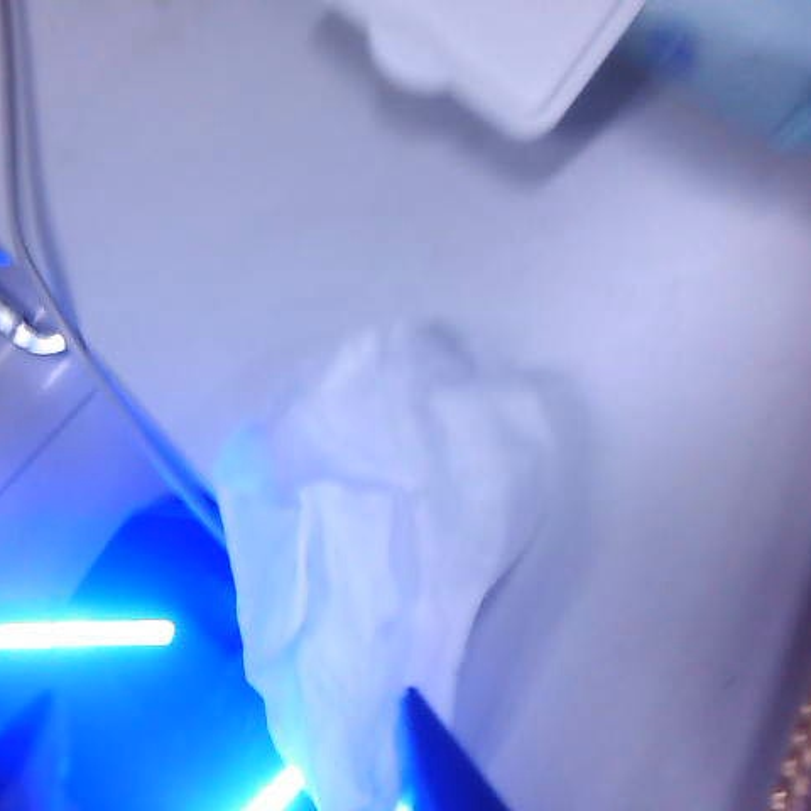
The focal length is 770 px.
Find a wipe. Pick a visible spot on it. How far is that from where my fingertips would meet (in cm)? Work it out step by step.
Where the fingertips would meet: pixel (231, 702), depth ≈ 9.6 cm
Wipe: pixel (379, 506), depth ≈ 18.9 cm
Forward = object depth − fingertip depth = 18.9 − 9.6 = 9.3 cm
Right of the fingertips ≈ 2.8 cm
Down from the fingertips ≈ -1.2 cm
Total distance = √(forward² + right² + down²) = √(9.3² + 2.8² + (-1.2)²) = 9.8 cm
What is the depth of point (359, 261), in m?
0.23
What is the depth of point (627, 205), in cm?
21.4
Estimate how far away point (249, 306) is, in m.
0.24
